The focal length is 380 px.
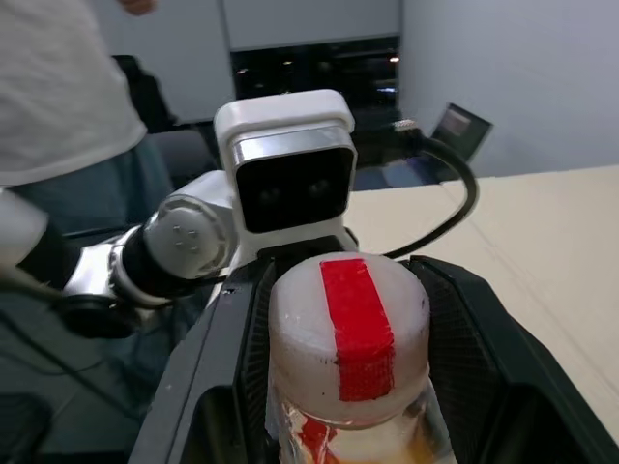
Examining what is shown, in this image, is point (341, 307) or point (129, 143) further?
point (129, 143)

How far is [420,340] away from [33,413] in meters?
0.94

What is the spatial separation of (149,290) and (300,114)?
182 millimetres

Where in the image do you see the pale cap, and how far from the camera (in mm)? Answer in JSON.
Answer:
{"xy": [348, 328], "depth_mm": 76}

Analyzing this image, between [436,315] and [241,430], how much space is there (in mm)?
48

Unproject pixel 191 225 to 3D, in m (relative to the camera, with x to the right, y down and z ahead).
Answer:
(-0.065, -0.005, 0.213)

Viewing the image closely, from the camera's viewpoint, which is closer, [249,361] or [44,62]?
[249,361]

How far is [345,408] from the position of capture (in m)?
0.08

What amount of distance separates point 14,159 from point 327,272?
71.8cm

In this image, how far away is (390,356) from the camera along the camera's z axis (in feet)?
0.24

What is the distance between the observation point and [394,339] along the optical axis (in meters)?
0.07

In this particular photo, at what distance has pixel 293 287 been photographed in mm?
91

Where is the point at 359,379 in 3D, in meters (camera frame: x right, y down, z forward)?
(0.011, 0.029, 0.075)

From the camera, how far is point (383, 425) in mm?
84

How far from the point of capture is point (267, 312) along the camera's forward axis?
0.280ft

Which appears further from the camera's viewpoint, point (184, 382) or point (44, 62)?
point (44, 62)

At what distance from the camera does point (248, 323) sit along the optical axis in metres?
0.07

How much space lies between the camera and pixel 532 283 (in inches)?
16.81
